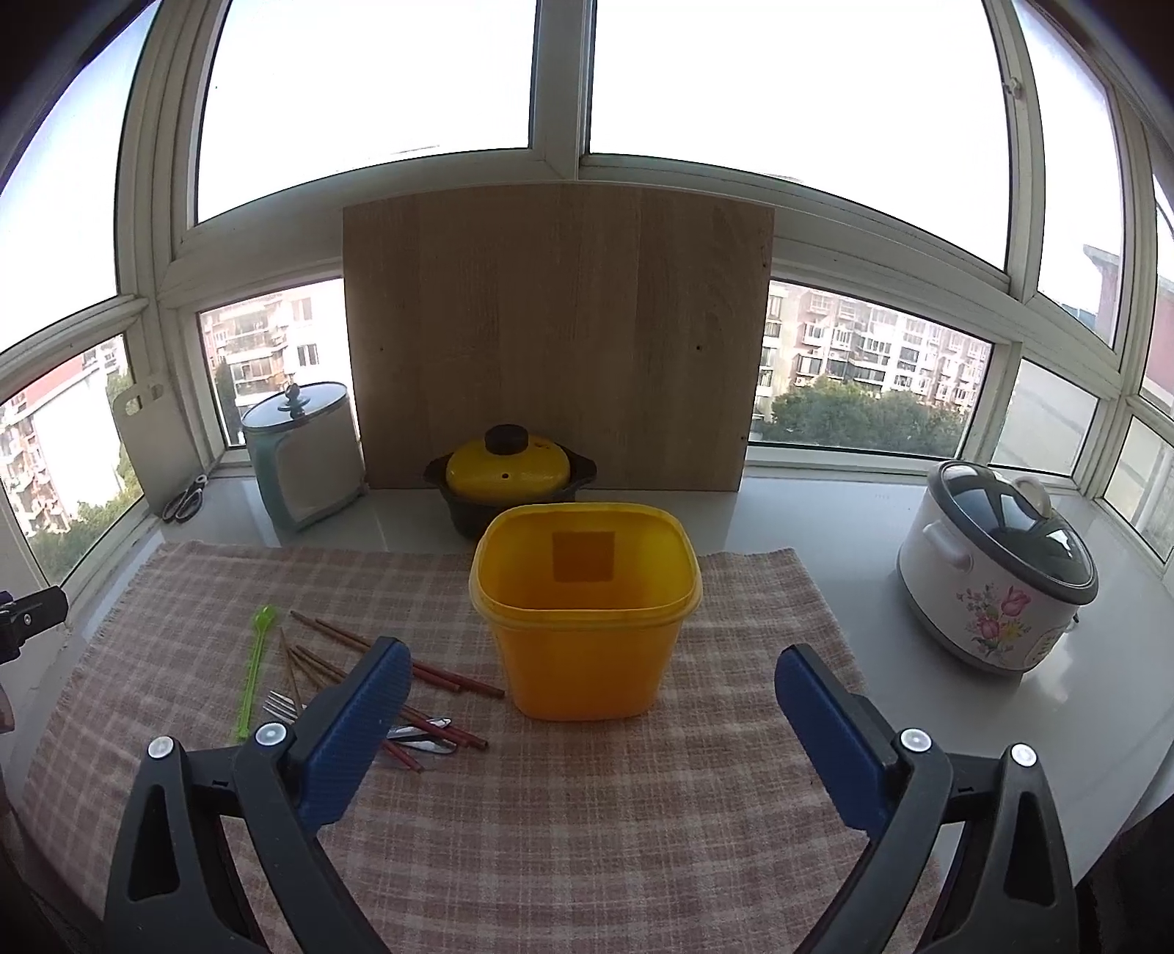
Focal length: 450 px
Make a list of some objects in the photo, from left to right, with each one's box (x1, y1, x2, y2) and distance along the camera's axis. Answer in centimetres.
green plastic spoon: [236, 604, 277, 741]; 38.6 cm
white container: [242, 382, 364, 531]; 48.1 cm
silver fork: [263, 691, 456, 754]; 31.0 cm
brown wooden board: [343, 183, 773, 490]; 52.8 cm
yellow black cooking pot: [423, 424, 597, 540]; 48.0 cm
yellow plastic bin: [470, 503, 701, 721]; 38.6 cm

